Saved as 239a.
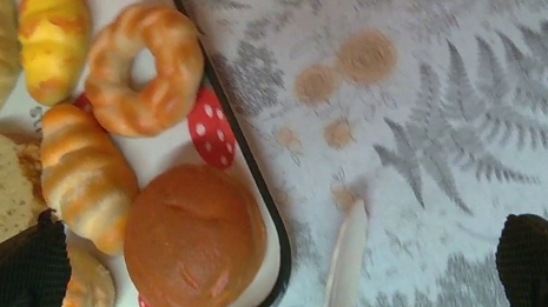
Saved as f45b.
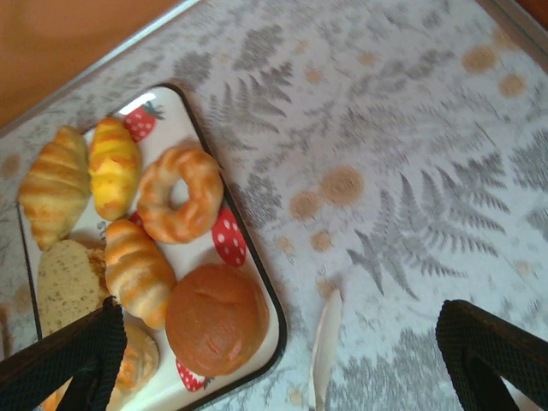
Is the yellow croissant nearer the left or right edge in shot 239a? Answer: left
